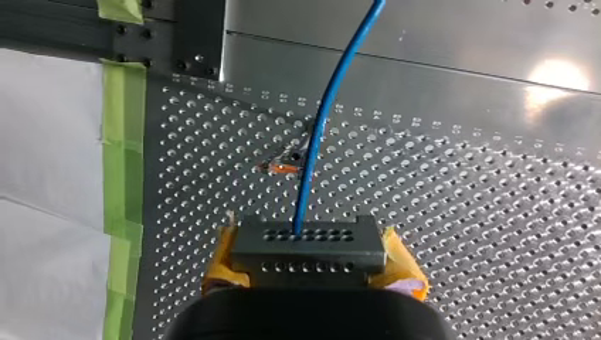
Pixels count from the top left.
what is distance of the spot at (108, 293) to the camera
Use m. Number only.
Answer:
0.570
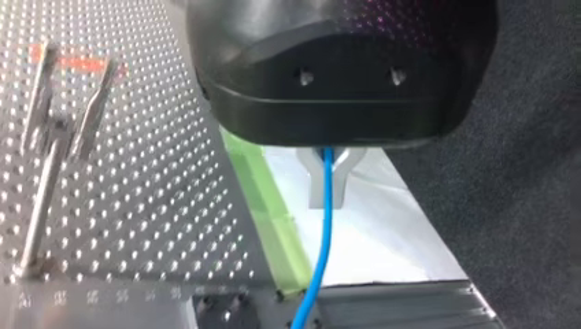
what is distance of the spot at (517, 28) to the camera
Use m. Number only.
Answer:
0.624
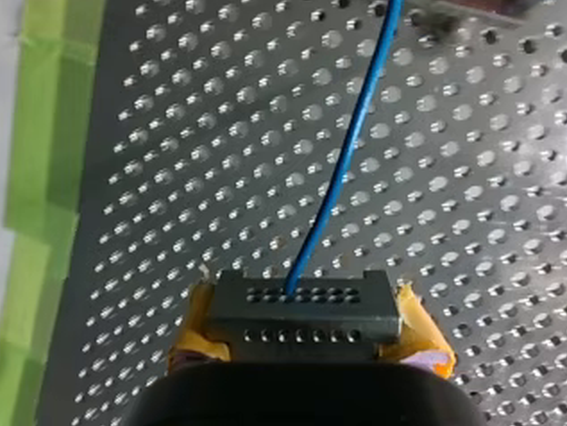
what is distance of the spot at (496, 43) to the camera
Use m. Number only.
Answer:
0.281
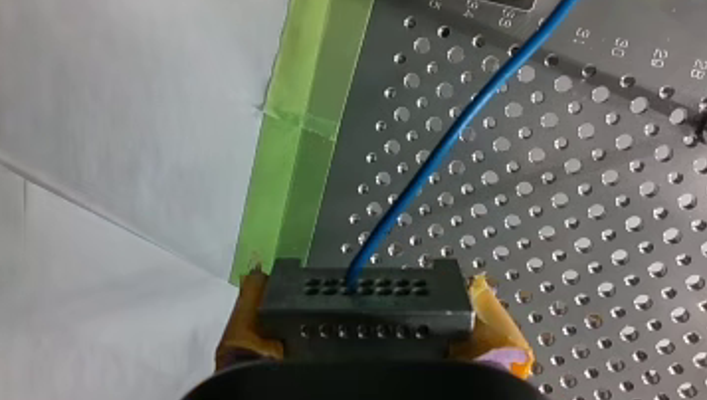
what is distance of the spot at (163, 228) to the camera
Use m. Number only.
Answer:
0.415
